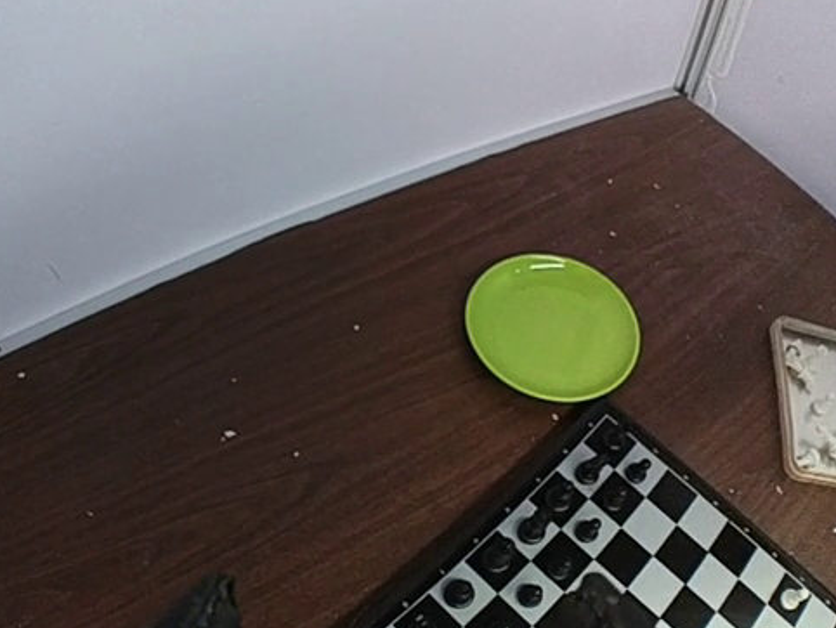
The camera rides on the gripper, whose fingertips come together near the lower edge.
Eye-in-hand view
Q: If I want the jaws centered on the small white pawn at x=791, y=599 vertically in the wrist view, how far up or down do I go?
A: Around 24.0cm down, I think.
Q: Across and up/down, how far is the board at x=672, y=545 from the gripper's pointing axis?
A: You'd move 19.0cm right and 21.5cm down.
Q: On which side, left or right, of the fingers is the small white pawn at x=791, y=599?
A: Right, no doubt.
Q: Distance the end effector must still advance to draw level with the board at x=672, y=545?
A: Roughly 19.4cm.
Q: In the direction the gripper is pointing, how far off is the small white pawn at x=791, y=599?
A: Around 14.3cm to go.
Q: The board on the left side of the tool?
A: no
